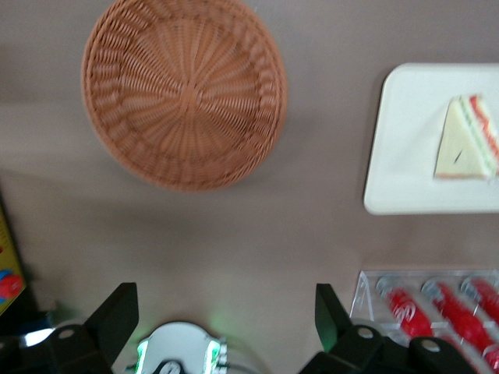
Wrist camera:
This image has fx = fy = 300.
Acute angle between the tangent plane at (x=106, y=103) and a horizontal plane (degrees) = 56
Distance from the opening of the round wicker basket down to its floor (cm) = 4.6
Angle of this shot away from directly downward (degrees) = 24
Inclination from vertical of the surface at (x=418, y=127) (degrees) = 90
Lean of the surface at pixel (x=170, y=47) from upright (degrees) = 87
